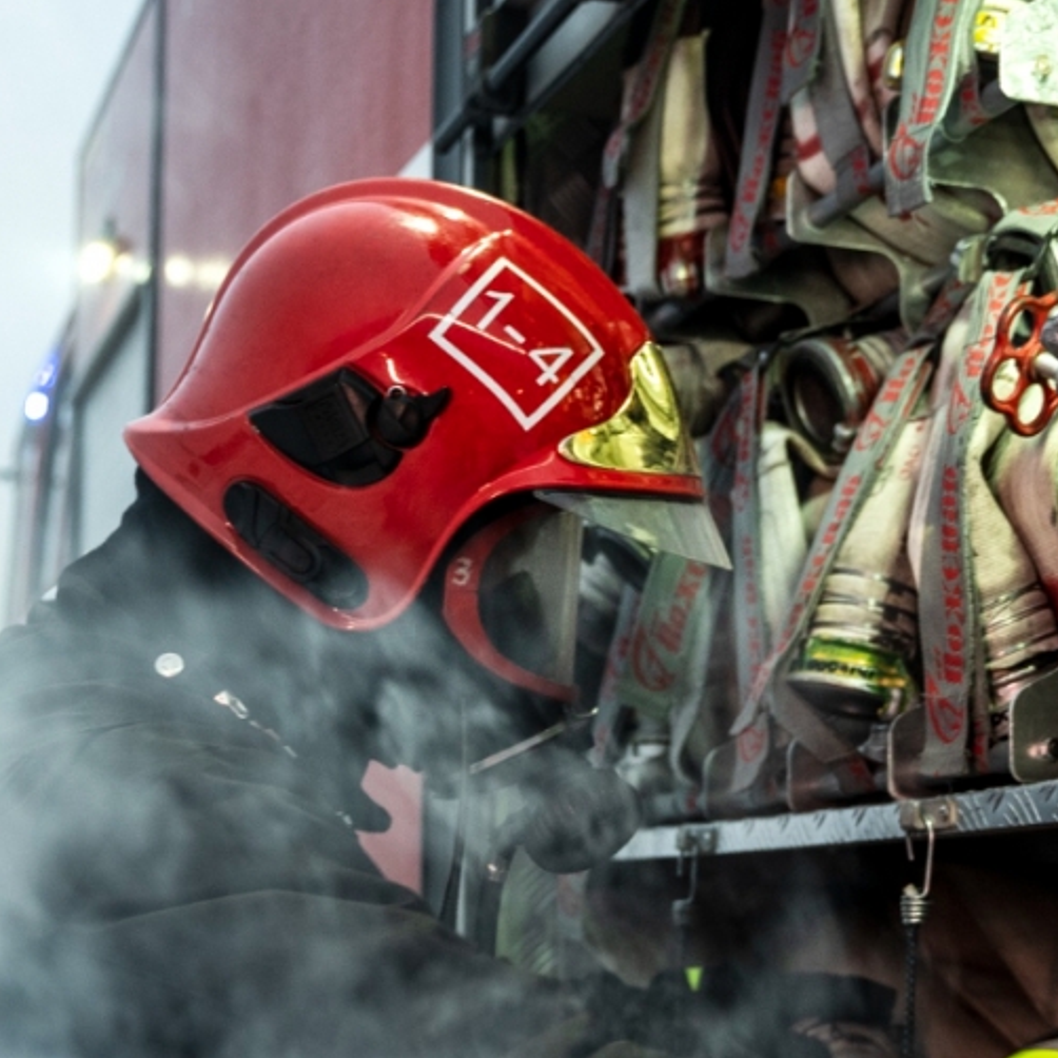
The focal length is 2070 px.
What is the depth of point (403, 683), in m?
1.241
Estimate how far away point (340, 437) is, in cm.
120.9
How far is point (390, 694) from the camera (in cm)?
123.7
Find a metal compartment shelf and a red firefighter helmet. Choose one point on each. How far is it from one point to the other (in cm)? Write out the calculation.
Metal compartment shelf: pixel (873, 823), depth ~ 127.6 cm
Red firefighter helmet: pixel (426, 418), depth ~ 121.8 cm
Offset in the image plane ~ 36.3 cm
Depth offset = 127.6 - 121.8 = 5.8 cm
Total distance = sqrt(offset in the image plane**2 + depth offset**2) = sqrt(36.3**2 + 5.8**2) = 36.8 cm
